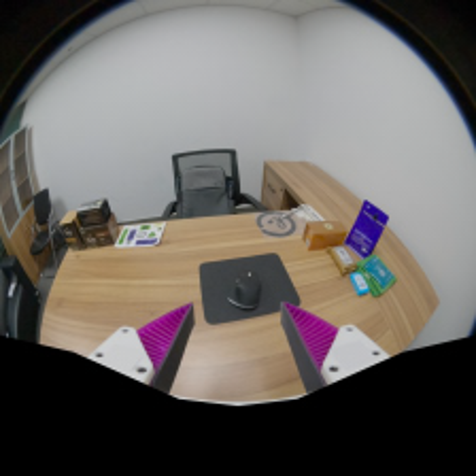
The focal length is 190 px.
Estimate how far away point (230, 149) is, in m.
1.146
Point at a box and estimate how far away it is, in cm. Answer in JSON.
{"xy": [317, 234], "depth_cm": 58.0}
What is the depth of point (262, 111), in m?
1.418
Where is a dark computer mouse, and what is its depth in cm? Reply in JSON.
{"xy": [245, 294], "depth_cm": 44.8}
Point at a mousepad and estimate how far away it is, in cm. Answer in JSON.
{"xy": [217, 279], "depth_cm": 51.6}
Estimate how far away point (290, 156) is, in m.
1.739
